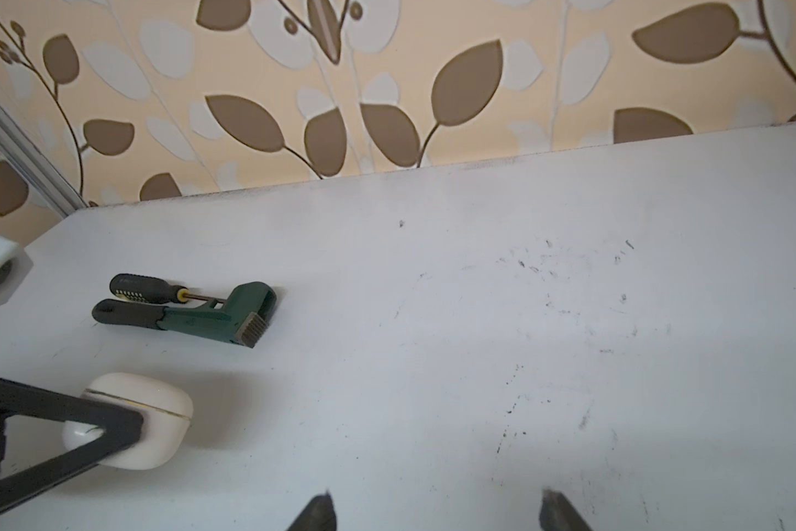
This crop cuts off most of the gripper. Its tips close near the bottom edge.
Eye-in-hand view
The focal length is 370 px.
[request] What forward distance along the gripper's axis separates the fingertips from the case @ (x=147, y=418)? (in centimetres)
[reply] 10.2 centimetres.
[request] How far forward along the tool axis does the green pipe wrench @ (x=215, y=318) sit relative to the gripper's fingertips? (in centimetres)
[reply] 24.4 centimetres.
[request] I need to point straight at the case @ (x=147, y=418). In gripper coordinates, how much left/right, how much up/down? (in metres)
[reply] 0.168 metres left, 0.062 metres down.
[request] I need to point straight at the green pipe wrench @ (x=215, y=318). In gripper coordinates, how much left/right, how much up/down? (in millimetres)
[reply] 208 millimetres left, 77 millimetres down.
